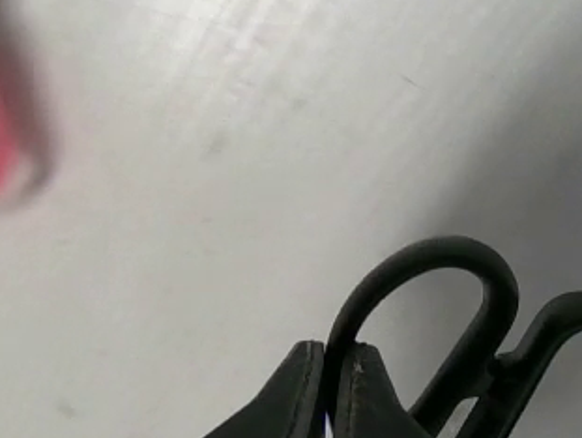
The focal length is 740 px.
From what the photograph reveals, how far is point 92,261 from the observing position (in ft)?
0.725

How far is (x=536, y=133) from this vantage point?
18.7 centimetres

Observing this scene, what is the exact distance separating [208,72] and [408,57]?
5.2 cm

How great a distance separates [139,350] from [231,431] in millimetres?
138

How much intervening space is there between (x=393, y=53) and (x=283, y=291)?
0.073 m

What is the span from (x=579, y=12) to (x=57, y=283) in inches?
6.44

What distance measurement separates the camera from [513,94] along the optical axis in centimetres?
18.5

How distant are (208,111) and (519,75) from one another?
3.20 inches

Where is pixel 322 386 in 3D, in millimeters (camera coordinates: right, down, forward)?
(6, 31, 134)

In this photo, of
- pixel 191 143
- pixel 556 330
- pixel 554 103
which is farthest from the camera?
pixel 191 143

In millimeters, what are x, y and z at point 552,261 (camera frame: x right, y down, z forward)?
(72, 11, 195)

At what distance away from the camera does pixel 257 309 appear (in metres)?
0.216

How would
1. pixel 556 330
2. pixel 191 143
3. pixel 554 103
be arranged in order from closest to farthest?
1. pixel 556 330
2. pixel 554 103
3. pixel 191 143

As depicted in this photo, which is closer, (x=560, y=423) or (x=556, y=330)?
(x=556, y=330)

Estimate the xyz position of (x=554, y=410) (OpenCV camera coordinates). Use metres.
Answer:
(0.079, 0.057, 0.209)

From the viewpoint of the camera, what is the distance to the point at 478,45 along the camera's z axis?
0.183 metres

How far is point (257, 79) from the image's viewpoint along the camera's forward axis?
19.6 cm

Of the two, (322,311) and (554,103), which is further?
(322,311)

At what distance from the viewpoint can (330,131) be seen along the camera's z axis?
19.6 cm

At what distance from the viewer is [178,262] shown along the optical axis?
0.709 feet

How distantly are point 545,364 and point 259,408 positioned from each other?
6.5cm

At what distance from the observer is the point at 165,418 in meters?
0.234

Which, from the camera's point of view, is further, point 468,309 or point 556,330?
point 468,309
